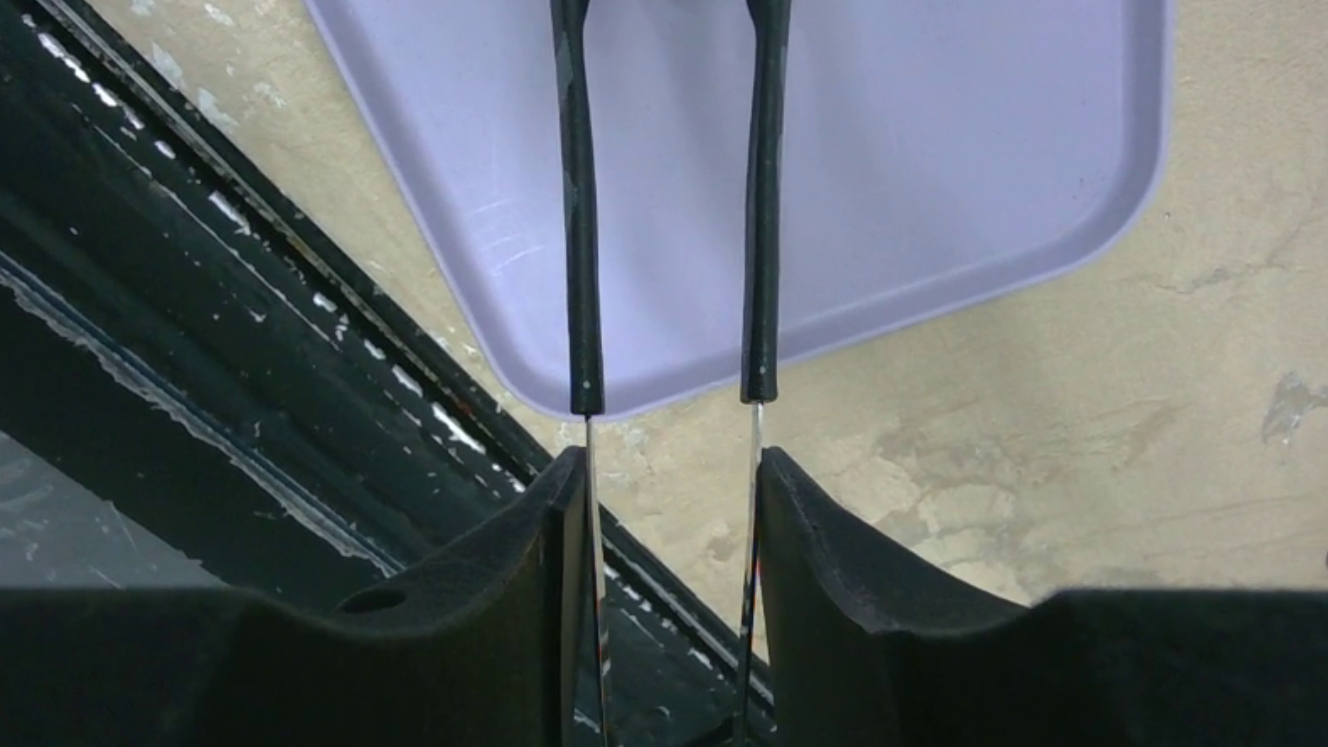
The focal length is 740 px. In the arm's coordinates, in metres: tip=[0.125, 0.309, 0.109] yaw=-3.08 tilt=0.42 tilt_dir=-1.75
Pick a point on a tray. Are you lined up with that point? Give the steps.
Tray: pixel (974, 135)
Where the gripper would land: (645, 288)
Gap right in the picture ≈ 0.103 m
Gap up in the picture ≈ 0.046 m
Picture right, in the arm's axes = (cos(yaw), sin(yaw)) = (cos(-3.08), sin(-3.08)) = (-0.998, -0.062)
Picture up, in the arm's axes = (-sin(yaw), cos(yaw)) = (0.062, -0.998)
Move = gap right × picture right + gap up × picture up = 0.103 × (-0.998, -0.062) + 0.046 × (0.062, -0.998) = (-0.100, -0.052) m
Target = tip + move = (0.125, 0.309) + (-0.100, -0.052) = (0.025, 0.257) m
Length of the move = √((-0.100)² + (-0.052)²) = 0.113 m
Lined up (within 0.02 m)? 0.113 ≥ 0.02, so no
